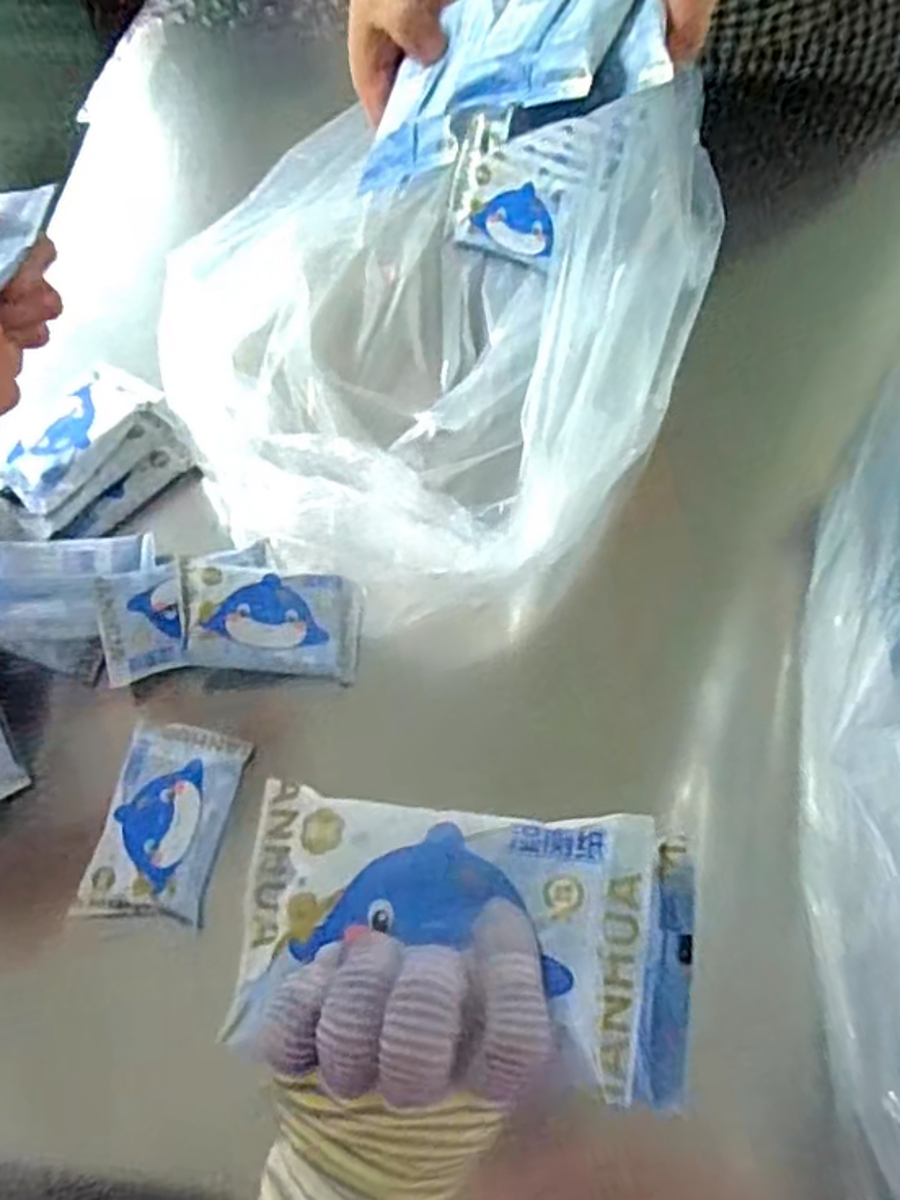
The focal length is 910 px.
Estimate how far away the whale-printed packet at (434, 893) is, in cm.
31.2
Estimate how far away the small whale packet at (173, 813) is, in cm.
64.9
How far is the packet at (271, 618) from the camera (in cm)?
70.2
